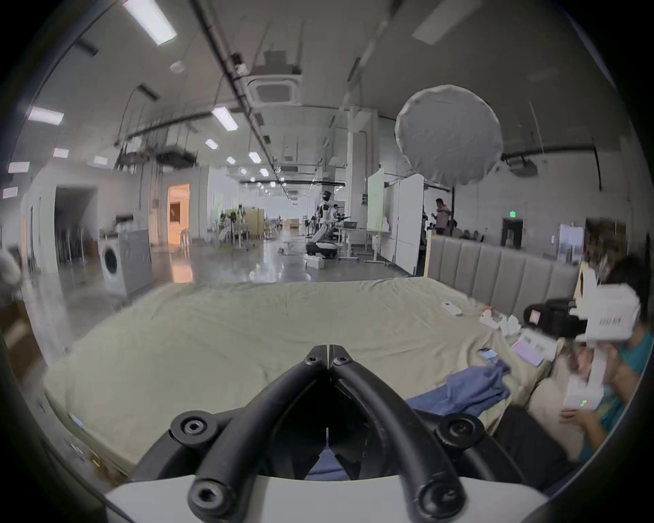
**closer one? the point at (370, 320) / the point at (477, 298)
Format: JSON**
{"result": "point at (370, 320)"}

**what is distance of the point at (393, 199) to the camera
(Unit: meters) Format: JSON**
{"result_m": 3.89}

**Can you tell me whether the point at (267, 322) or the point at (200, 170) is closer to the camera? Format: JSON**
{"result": "point at (267, 322)"}

